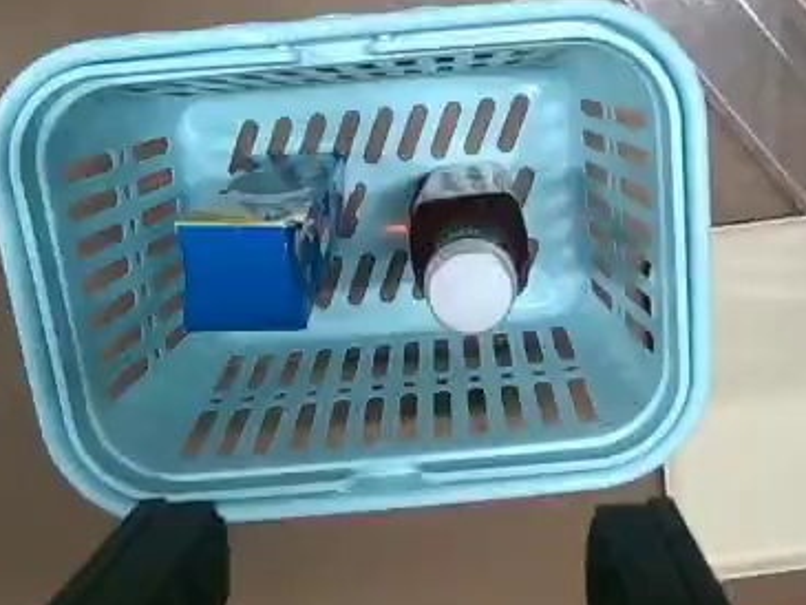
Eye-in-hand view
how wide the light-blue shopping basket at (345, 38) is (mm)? 321mm
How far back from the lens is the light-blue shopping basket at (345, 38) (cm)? 37.4cm
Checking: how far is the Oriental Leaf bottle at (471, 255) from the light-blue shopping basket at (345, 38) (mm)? 110mm
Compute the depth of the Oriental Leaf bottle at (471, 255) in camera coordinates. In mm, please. 368mm
